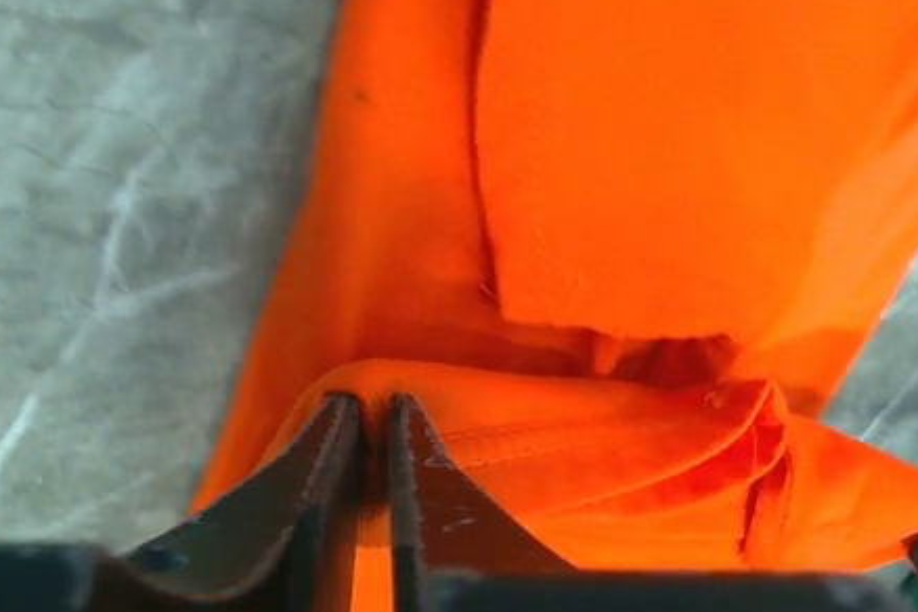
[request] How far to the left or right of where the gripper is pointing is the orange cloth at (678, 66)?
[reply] About 6.3 centimetres right, I think.
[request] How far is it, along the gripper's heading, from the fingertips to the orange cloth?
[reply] About 7.2 centimetres along the axis.
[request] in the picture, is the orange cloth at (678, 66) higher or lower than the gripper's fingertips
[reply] In the picture, the orange cloth at (678, 66) appears higher than the gripper's fingertips.
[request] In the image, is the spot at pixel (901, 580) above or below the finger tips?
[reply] In the image, the spot at pixel (901, 580) is below the finger tips.
